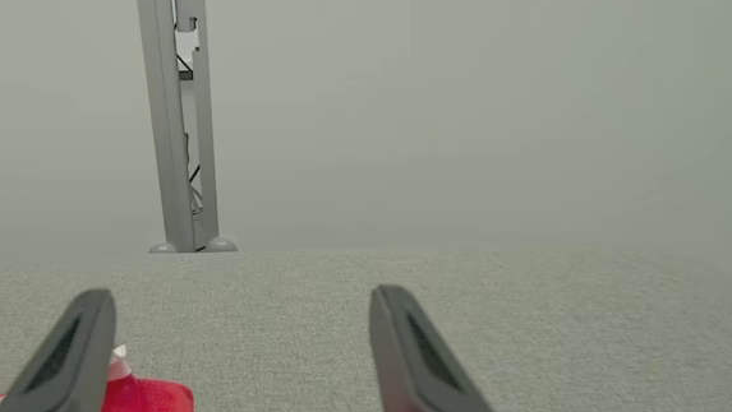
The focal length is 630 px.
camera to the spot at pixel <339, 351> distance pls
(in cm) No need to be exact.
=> It's roughly 34 cm from the lens.
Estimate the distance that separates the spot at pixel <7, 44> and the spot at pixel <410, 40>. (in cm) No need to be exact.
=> Around 42 cm.
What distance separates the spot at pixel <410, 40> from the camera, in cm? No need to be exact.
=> Estimated at 68 cm.
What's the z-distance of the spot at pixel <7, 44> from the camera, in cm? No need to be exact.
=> Estimated at 60 cm.
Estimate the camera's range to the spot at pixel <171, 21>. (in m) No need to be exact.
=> Around 0.63 m.
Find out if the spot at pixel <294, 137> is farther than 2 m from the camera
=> nope
